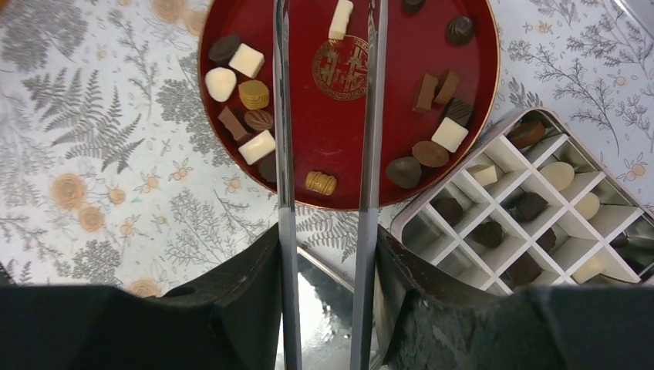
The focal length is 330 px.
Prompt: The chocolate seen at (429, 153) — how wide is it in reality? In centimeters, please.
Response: approx. 3.5 centimeters

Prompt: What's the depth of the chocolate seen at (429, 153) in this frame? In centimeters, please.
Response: approx. 33.0 centimeters

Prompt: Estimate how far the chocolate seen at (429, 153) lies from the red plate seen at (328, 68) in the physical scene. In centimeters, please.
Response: approx. 13.9 centimeters

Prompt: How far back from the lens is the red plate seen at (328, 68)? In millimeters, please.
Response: approx. 353 millimeters

